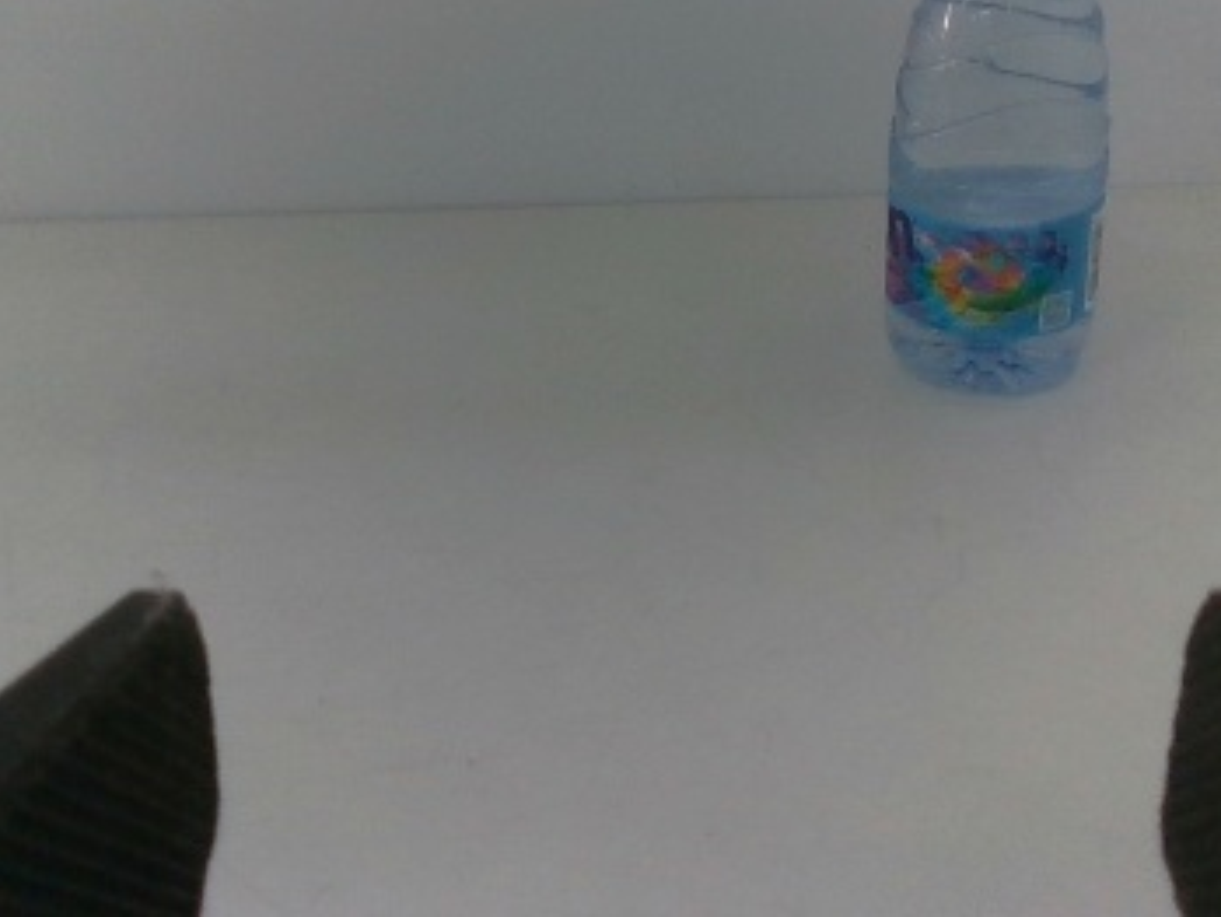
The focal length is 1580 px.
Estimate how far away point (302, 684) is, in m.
0.40
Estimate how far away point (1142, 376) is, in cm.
50.9
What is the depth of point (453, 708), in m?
0.39
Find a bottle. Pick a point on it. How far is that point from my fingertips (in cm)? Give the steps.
Where the fingertips would meet: at (697, 708), depth ≈ 11.9 cm
Bottle: at (1002, 78), depth ≈ 45.0 cm
Forward = object depth − fingertip depth = 45.0 − 11.9 = 33.1 cm
Right of the fingertips ≈ 10.5 cm
Down from the fingertips ≈ -9.1 cm
Straight-line distance = √(forward² + right² + down²) = √(33.1² + 10.5² + (-9.1)²) = 35.9 cm
